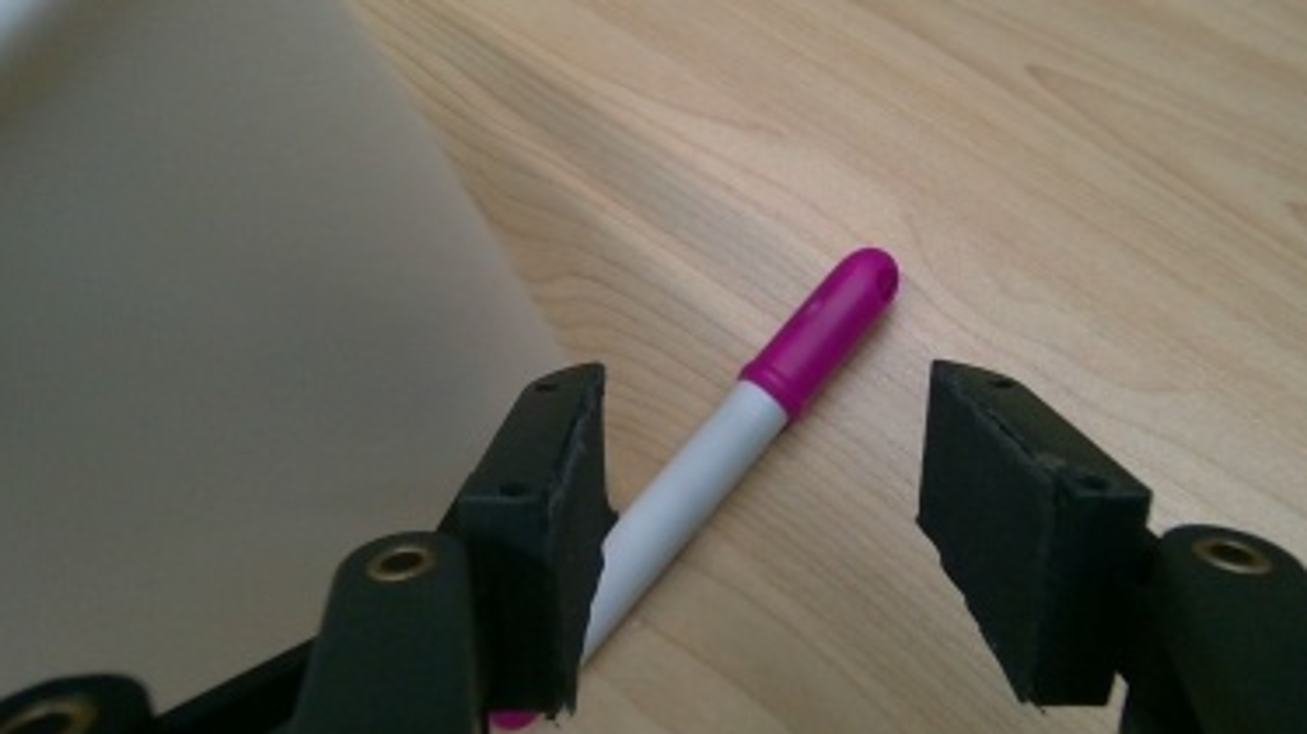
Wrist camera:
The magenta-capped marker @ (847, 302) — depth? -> 177 mm
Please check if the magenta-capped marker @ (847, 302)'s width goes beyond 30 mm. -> no
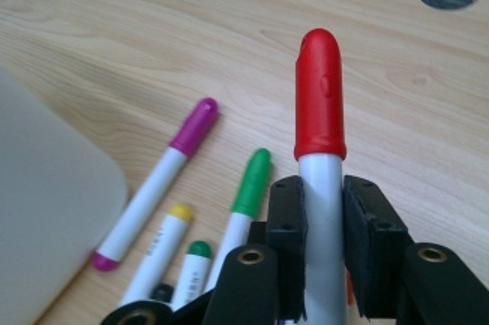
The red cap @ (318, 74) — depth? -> 110 mm
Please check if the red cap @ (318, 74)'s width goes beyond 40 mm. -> no
